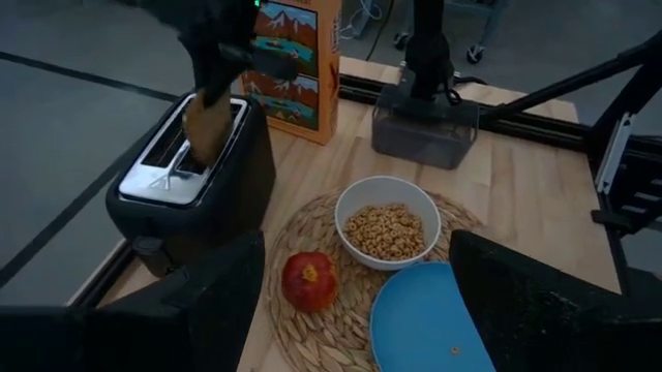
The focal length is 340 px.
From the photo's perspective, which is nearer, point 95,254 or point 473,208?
point 473,208

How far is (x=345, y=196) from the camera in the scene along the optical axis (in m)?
0.516

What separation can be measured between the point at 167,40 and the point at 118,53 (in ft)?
1.201

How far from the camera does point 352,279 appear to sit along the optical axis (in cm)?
50.0

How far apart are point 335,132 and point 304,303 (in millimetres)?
407

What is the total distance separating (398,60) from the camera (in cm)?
257.1

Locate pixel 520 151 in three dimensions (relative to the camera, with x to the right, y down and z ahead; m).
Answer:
(0.399, -0.081, 0.709)

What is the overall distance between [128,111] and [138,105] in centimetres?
6.6

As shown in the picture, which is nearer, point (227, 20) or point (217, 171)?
point (227, 20)

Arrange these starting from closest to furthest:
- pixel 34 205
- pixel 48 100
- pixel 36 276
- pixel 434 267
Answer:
pixel 434 267
pixel 36 276
pixel 34 205
pixel 48 100

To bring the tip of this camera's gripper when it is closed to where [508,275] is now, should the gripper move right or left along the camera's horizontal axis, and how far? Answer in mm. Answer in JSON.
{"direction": "right", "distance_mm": 31}

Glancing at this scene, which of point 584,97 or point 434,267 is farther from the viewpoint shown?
point 584,97

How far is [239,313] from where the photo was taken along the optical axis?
0.085m

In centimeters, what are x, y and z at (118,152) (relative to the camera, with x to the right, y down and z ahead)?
(-120.1, -20.7, 185.8)

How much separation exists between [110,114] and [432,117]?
2123 mm

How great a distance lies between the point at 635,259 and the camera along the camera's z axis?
1.545 metres

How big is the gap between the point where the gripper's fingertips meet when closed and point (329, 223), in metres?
0.451

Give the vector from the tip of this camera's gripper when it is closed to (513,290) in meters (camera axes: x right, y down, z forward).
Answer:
(0.031, 0.004, -0.034)

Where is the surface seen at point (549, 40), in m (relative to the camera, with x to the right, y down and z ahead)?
(1.839, -1.262, 2.814)

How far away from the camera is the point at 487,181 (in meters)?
0.649

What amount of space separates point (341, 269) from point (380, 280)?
6.0 cm

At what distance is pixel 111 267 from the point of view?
49.2 centimetres

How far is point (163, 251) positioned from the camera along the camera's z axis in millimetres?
388

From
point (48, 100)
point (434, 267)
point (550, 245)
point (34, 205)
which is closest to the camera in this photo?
point (434, 267)

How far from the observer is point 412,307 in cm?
46.8

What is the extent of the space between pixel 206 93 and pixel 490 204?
511 mm

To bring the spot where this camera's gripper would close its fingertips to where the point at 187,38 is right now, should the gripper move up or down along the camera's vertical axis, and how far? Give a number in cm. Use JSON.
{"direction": "up", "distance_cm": 16.7}
